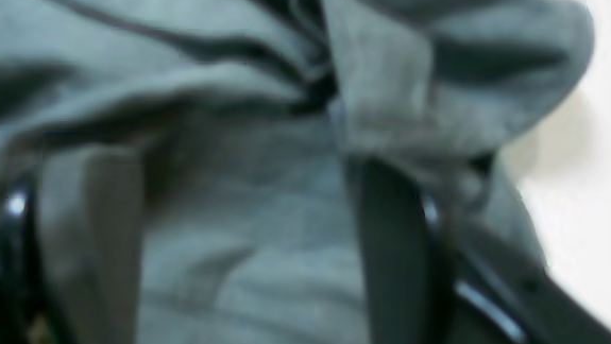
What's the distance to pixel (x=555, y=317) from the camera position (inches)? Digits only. 2.9
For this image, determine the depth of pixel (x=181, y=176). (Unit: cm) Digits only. 20.2
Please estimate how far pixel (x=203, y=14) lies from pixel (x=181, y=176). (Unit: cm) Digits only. 5.7
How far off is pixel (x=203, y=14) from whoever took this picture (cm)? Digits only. 20.8
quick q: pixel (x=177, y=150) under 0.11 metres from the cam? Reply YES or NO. NO
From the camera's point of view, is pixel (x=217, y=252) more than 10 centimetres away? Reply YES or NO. YES
